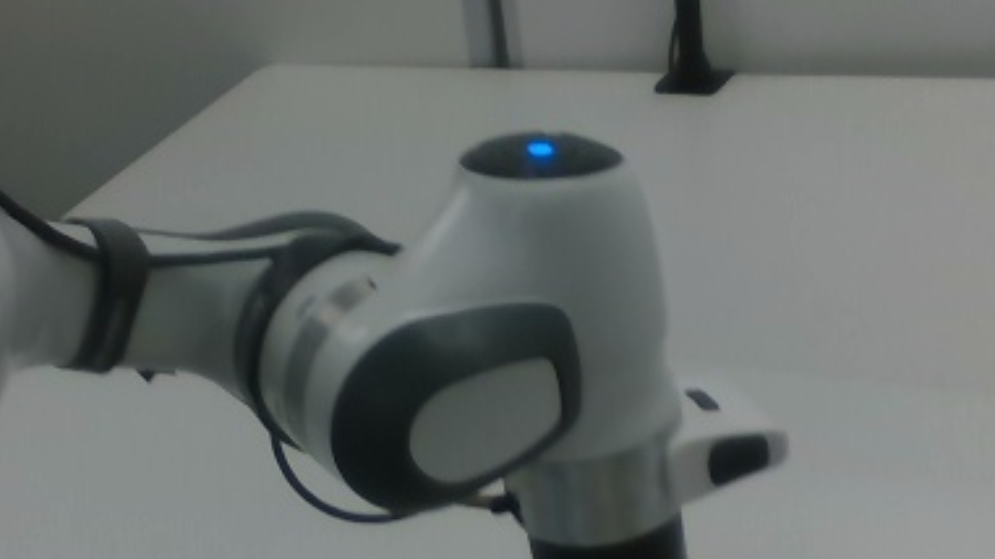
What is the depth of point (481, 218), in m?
0.644
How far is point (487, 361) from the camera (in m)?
0.627
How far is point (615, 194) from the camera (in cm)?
64.9
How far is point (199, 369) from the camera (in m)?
0.724
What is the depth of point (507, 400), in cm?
63.8
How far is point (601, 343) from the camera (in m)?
0.667
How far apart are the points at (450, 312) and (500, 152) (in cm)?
7.7
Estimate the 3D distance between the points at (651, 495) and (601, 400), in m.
0.056
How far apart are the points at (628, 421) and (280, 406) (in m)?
0.151
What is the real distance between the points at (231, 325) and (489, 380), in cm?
13.7
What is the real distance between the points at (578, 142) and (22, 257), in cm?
23.7
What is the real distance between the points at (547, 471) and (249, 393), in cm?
13.7
